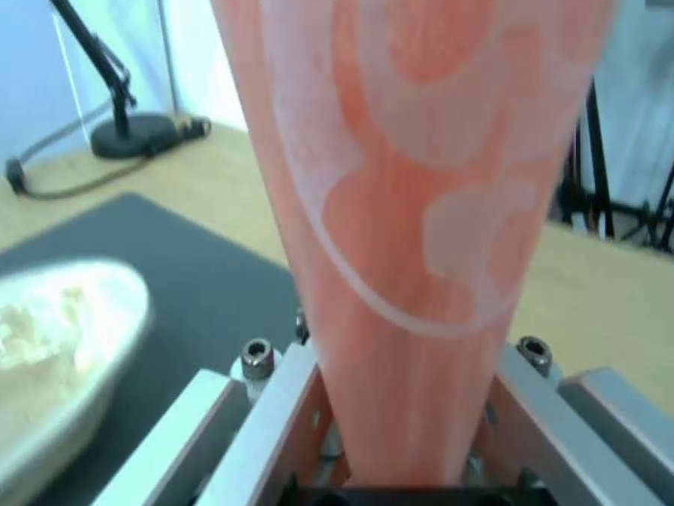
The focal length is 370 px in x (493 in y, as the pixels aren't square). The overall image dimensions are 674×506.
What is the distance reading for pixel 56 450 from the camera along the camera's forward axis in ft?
0.706

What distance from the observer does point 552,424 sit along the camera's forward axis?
0.222 ft

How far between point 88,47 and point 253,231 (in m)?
0.436

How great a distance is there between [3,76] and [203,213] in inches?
31.86

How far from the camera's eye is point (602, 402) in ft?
0.242

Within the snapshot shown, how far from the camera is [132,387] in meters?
0.278

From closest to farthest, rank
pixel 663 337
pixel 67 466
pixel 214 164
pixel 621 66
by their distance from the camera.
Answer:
pixel 67 466
pixel 663 337
pixel 214 164
pixel 621 66

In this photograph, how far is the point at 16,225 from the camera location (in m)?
0.409

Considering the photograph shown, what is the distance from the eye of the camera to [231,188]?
48.1 cm

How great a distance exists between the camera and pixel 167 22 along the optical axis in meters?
0.724

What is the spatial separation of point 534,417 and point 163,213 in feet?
1.470

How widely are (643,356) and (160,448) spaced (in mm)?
392

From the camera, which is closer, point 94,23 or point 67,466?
point 67,466

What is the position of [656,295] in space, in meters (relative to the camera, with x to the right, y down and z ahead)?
(0.327, 0.033, 0.372)

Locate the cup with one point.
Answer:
(427, 203)

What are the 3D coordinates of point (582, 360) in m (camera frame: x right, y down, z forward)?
(0.209, 0.069, 0.311)

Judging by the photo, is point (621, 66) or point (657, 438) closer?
point (657, 438)

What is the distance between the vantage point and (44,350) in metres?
0.253
